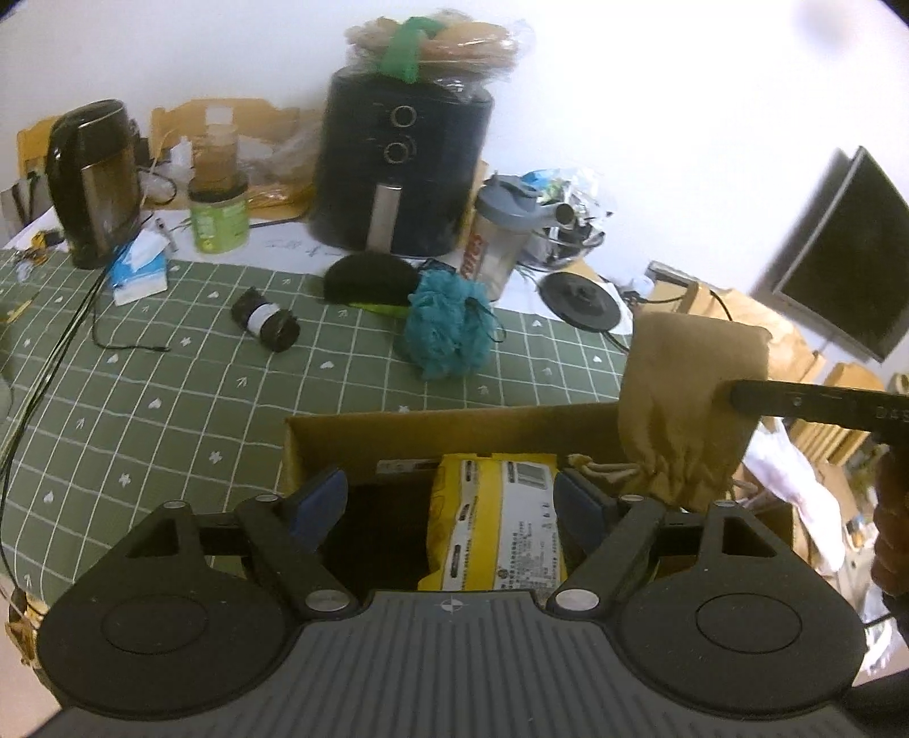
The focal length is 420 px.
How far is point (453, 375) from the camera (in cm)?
50.6
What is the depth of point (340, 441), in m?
0.261
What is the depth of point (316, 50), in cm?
64.5
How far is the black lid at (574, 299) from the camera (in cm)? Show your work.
Physical size ≈ 15.3 cm
Edges: (538, 281), (620, 322)
Size in the image = √((620 - 538)² + (322 - 281)²) = 92 px
Depth = focal length × physical size / size in the image = 420 × 15.3 / 92 = 69.8 cm
